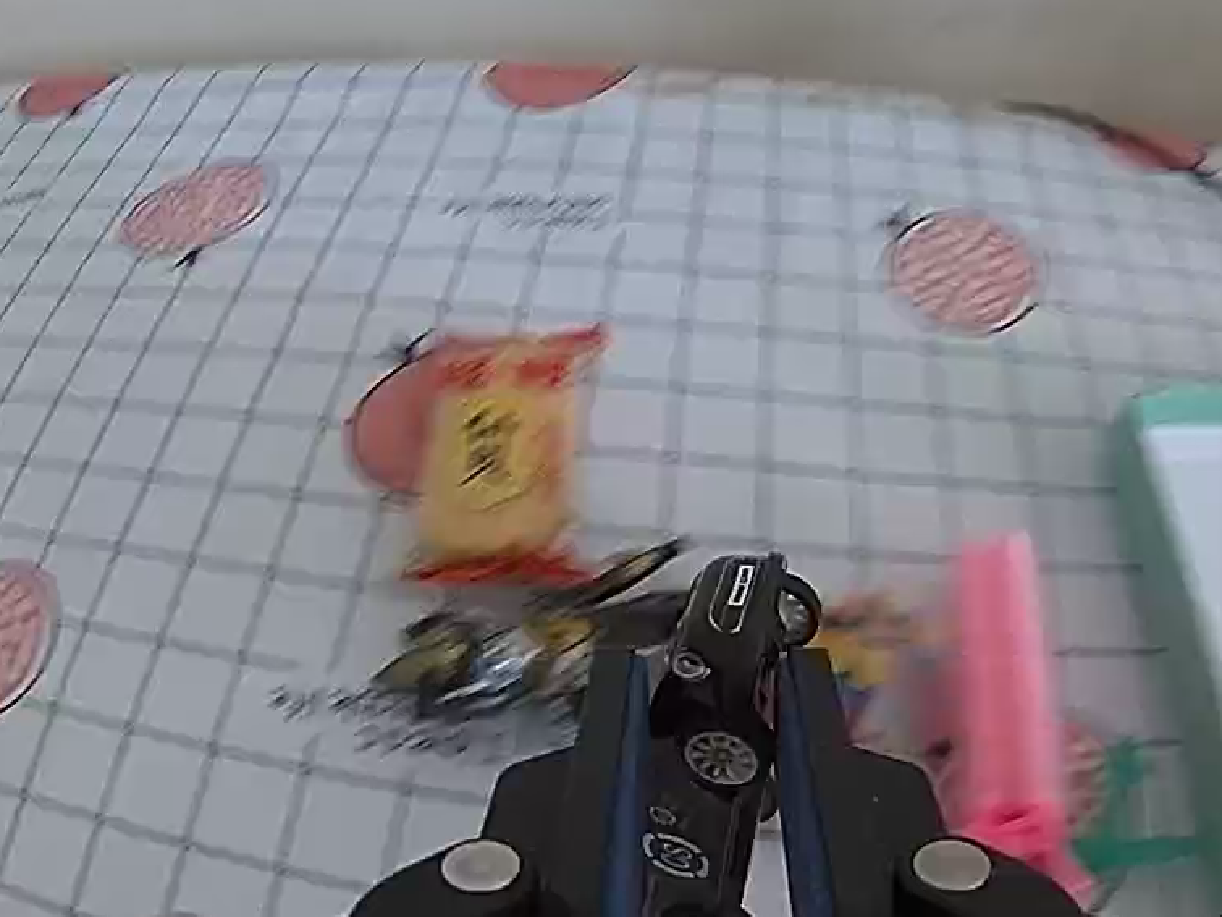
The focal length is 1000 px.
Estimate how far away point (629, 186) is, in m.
0.397
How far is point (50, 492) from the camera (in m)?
0.292
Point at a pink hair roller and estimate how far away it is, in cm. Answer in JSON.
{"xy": [1004, 783], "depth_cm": 21.6}
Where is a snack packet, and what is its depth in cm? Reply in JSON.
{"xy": [501, 440], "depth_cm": 28.0}
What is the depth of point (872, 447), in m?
0.315
